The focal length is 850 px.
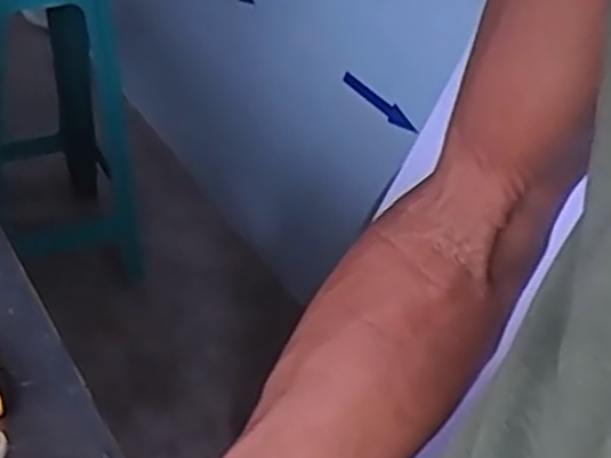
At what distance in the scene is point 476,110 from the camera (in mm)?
359

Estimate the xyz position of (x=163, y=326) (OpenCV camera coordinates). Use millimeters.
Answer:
(-302, 207, 1795)

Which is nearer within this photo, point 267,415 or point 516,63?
point 516,63

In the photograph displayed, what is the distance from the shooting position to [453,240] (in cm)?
40.4

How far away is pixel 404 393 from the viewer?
39.0cm

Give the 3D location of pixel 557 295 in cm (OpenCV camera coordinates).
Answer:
(8.8, 2.3, 31.1)

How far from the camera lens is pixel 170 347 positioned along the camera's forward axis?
1723 millimetres

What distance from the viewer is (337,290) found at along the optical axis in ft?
1.354

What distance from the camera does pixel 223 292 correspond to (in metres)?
1.996

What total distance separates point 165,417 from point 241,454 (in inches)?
49.76

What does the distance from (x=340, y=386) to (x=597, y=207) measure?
6.26 inches

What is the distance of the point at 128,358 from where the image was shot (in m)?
1.670

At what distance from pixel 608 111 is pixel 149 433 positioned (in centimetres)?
141.2

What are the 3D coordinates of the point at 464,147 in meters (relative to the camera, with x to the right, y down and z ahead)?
(0.068, -0.035, 0.377)

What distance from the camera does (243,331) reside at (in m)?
1.956

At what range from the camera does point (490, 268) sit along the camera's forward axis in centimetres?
40.8

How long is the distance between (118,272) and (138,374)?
349mm

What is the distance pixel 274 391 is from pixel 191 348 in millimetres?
1362

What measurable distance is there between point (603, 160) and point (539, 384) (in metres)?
0.082
